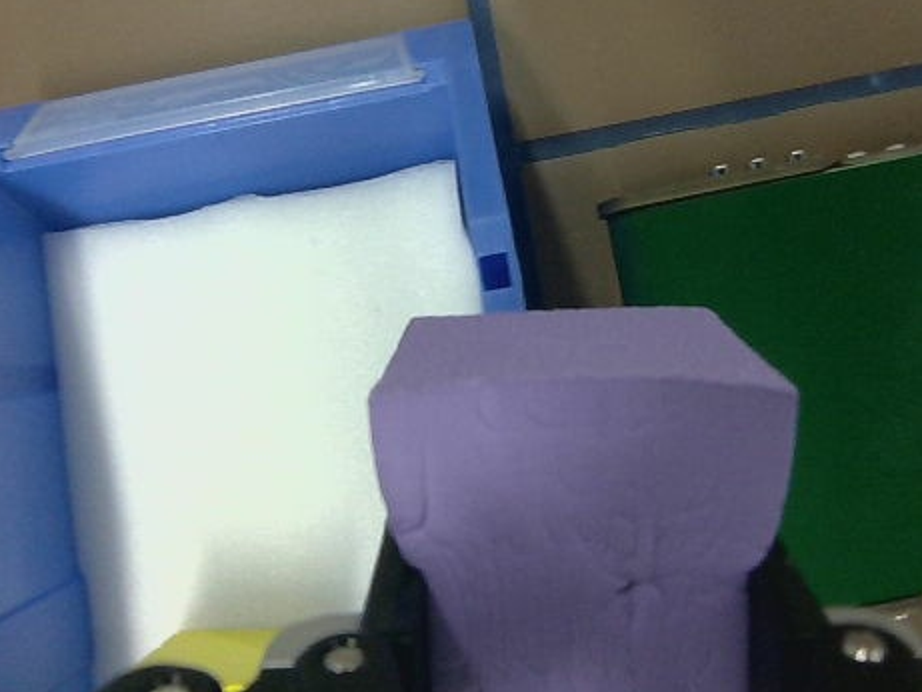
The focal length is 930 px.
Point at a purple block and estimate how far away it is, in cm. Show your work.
Position in the image: (583, 467)
Opposite edges: (389, 510), (781, 510)
Apparent size = 781 − 389 = 392 px
Actual size ≈ 5.3 cm
Depth = focal length × actual size ÷ apparent size = 930 × 5.3 ÷ 392 = 12.6 cm
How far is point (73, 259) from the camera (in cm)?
37.0
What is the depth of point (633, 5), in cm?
41.0
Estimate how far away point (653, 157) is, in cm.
40.1
